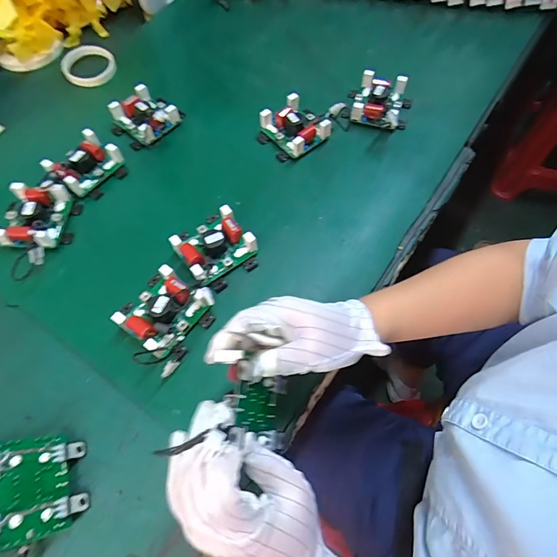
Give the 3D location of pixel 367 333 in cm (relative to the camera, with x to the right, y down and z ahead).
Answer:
(7.6, 4.7, 31.9)

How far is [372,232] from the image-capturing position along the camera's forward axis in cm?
49.8

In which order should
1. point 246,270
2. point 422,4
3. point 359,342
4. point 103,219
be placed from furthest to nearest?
point 422,4, point 103,219, point 246,270, point 359,342

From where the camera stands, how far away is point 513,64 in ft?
2.293

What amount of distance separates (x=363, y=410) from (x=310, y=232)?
25.3 cm

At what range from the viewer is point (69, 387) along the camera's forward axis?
1.352 ft

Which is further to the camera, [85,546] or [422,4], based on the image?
[422,4]

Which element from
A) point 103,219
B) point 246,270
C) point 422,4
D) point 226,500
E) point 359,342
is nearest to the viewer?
point 226,500

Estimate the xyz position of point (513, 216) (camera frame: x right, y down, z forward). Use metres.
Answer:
(0.798, -0.209, 1.262)

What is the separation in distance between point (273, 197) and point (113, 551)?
0.437 m

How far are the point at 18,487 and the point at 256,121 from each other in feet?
1.796

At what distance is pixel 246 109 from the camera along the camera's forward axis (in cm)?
64.8

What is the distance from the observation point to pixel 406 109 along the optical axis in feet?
1.918

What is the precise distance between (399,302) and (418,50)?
0.632 m

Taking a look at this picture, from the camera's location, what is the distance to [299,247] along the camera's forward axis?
0.498m

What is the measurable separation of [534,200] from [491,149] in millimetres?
237

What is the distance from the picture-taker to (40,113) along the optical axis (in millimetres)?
747

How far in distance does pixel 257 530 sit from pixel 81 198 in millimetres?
484

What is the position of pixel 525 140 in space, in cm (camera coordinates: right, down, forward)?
(85.8, -48.0, 129.1)

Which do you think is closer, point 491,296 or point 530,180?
point 491,296

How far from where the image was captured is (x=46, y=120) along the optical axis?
0.758 m

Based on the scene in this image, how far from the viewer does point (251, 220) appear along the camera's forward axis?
1.701ft

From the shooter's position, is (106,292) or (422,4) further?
(422,4)
